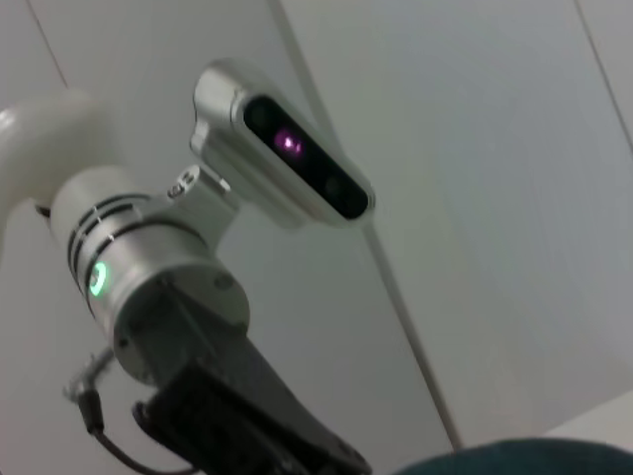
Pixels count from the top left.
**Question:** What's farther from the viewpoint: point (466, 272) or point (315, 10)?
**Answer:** point (315, 10)

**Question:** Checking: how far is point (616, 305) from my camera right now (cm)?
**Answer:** 74.3

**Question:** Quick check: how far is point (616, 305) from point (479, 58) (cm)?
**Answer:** 27.0

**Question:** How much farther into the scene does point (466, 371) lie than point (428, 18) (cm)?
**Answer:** 40.7

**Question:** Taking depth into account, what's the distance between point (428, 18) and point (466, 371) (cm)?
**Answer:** 61.0

